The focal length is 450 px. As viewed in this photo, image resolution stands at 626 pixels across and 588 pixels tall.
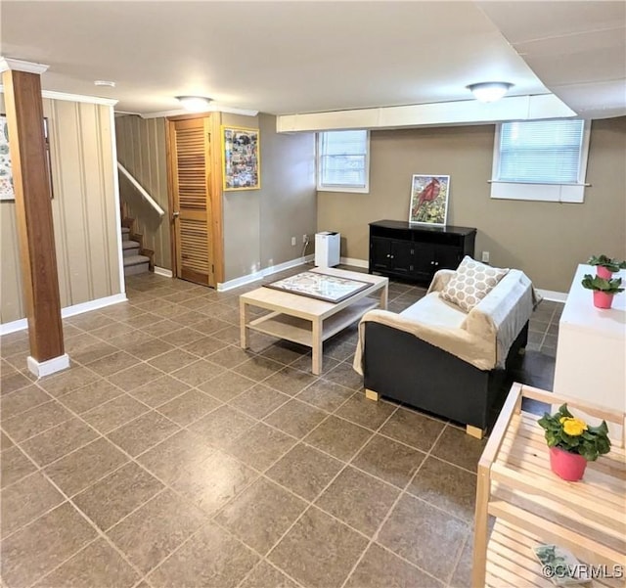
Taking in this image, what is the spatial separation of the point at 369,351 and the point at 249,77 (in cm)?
232

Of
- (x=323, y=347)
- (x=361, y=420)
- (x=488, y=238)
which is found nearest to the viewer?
(x=361, y=420)

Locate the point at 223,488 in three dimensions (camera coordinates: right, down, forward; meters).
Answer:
(-0.45, 0.98, 2.26)

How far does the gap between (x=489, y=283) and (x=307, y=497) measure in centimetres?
220

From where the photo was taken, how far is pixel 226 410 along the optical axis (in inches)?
117

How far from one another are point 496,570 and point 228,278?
15.2ft

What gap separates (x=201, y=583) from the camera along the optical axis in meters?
1.75

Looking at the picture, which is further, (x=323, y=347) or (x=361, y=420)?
(x=323, y=347)

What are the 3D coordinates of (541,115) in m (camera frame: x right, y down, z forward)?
(2.14, -1.67, 4.23)

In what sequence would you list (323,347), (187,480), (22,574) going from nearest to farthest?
1. (22,574)
2. (187,480)
3. (323,347)

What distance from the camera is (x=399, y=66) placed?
3107mm

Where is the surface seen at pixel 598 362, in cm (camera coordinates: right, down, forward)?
(133, 32, 210)

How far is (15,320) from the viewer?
430 cm

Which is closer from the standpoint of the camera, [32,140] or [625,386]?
[625,386]

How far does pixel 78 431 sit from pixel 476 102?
445cm

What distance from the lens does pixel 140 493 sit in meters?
2.22

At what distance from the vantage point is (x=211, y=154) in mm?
5379

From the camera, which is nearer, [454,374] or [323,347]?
[454,374]

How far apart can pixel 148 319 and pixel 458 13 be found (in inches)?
151

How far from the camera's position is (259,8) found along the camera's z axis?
2.00m

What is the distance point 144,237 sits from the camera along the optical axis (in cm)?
662

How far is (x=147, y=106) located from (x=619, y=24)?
4.89 metres

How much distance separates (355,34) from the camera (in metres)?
2.40
